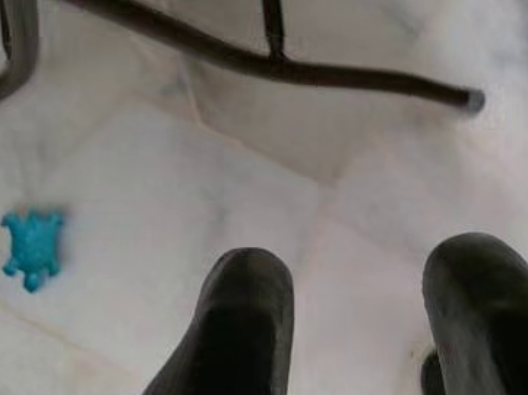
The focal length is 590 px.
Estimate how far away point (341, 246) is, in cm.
66.5
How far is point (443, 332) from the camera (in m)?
0.096
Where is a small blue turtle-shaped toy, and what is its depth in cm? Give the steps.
Location: (35, 233)
Opposite edges: (32, 211), (32, 291)
Apparent size = 291 - 211 = 80 px
True size ≈ 9.2 cm
Distance from the camera = focal length · true size / apparent size = 590 · 9.2 / 80 = 67.8 cm
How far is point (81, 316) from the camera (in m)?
0.679
